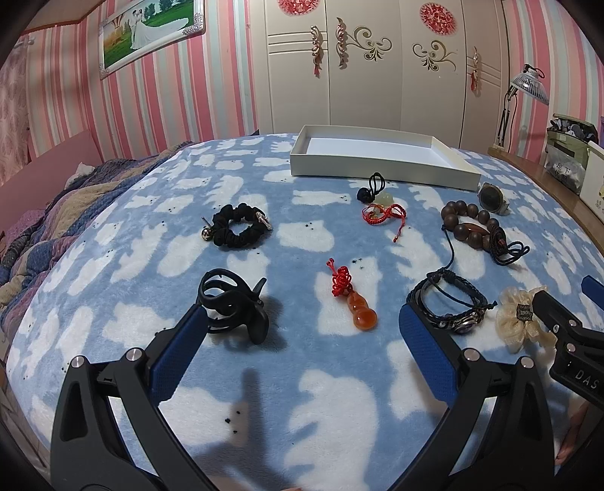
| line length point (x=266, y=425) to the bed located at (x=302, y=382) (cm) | 3.5 |
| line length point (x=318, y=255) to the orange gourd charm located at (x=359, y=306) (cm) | 6.7 |
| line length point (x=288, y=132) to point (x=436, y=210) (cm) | 110.7 |
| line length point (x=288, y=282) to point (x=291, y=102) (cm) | 118.2 |
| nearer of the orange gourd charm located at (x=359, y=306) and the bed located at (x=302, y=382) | bed |
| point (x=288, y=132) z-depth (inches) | 46.9 |
